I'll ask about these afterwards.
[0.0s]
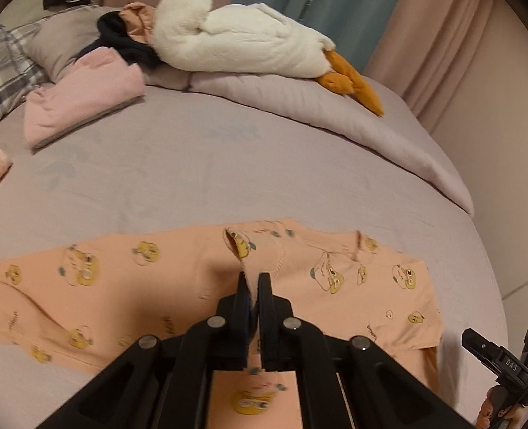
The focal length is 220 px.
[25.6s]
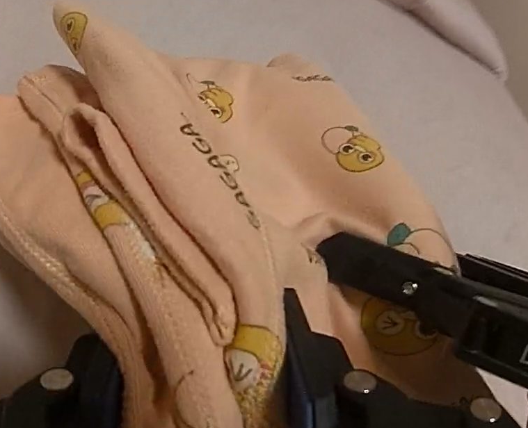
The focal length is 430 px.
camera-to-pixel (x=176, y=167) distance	10.6 cm
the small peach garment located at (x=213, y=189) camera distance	10.5 cm
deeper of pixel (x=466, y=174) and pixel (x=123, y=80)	pixel (x=466, y=174)
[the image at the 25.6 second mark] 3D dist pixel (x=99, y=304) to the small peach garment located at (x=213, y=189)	4.0 cm
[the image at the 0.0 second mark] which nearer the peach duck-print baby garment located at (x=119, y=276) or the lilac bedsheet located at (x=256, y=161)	the peach duck-print baby garment
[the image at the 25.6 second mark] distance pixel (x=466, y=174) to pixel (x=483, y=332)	38.7 cm
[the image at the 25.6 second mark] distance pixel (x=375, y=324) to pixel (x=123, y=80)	12.3 cm
